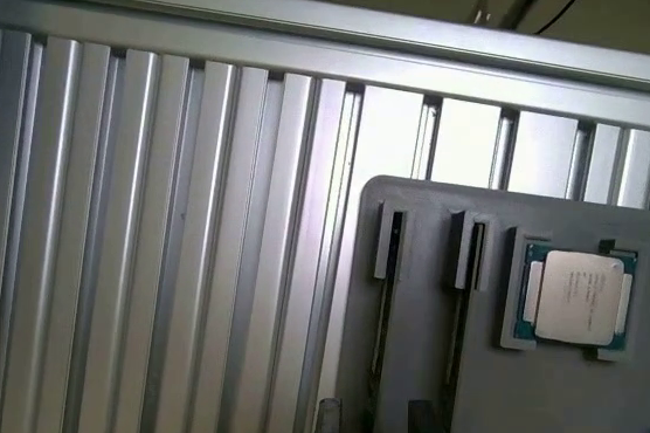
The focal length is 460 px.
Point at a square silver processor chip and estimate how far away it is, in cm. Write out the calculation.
Location: (581, 282)
Endpoints: (573, 341), (586, 254)
Apparent size = √((586 - 573)² + (341 - 254)²) = 88 px
Actual size ≈ 4.1 cm
Depth = focal length × actual size / apparent size = 460 × 4.1 / 88 = 21.4 cm
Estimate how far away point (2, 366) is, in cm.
23.5
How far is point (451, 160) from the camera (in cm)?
23.2
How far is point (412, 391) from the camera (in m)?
0.228
